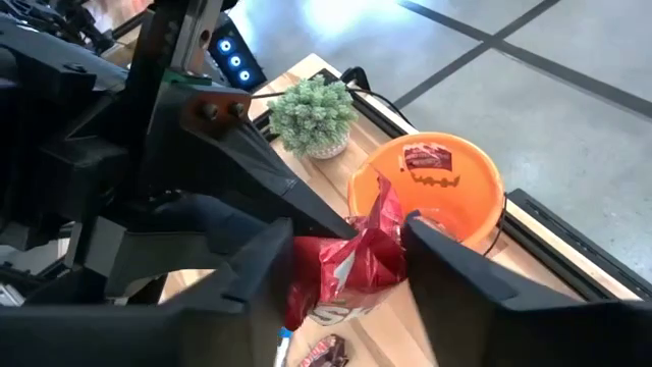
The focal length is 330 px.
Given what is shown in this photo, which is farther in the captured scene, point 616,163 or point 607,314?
point 616,163

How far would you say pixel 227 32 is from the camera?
208.4cm

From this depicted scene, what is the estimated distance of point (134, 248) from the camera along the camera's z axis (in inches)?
4.12

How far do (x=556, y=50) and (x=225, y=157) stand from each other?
2067 mm

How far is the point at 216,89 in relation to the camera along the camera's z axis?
11.2 cm

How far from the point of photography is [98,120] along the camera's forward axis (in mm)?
104

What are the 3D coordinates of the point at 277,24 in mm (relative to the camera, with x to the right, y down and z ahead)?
(-402, -1351, 2852)

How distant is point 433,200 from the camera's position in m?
0.48

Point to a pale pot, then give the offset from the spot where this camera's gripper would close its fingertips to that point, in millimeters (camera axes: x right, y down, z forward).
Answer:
(331, 151), offset (3, -71, 481)

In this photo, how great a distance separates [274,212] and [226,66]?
7.550 ft

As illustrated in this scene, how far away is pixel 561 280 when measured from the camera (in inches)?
15.40

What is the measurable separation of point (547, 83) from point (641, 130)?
1.404ft

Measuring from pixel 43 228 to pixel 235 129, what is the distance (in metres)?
0.07

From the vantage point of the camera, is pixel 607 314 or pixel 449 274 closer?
pixel 607 314

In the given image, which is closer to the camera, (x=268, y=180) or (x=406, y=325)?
(x=268, y=180)

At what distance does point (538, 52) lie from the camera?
168.2 centimetres

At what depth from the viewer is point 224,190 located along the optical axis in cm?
10.8

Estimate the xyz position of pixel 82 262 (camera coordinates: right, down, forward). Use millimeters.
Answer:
(-81, 27, 110)
